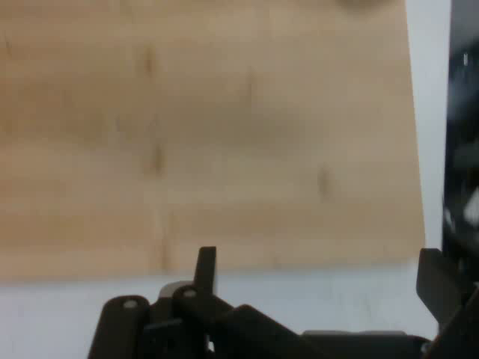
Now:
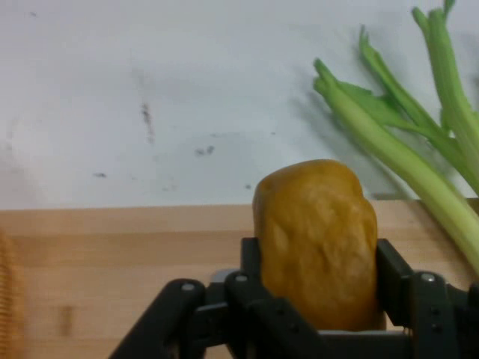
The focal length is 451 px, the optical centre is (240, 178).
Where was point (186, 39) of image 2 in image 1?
out of view
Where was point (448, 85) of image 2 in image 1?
out of view
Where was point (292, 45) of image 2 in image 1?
out of view
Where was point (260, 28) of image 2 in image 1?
out of view
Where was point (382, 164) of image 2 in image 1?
out of view
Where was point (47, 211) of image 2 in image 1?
out of view
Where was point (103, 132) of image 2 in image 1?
out of view
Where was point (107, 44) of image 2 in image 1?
out of view
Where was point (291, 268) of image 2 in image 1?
out of view
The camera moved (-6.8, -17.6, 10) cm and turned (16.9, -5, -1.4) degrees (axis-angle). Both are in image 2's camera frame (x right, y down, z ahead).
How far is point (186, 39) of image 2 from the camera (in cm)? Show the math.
Same point in image 1: out of view, so can't triangulate
Estimated depth ~ 40.6 cm
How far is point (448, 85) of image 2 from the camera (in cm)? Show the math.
Same point in image 1: out of view, so can't triangulate
Estimated depth ~ 30.8 cm
